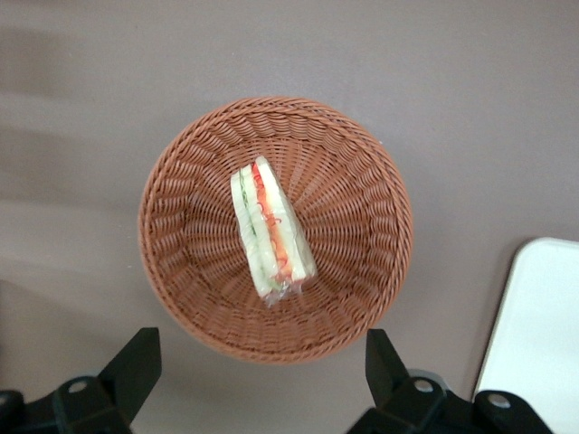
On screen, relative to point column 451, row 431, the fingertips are higher.
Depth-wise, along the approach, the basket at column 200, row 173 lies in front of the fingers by 10.0 in.
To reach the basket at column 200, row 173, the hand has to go left.
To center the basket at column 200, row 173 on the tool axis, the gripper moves 3.6 in left and 2.6 in up.
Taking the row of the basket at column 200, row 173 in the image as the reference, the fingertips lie below it.
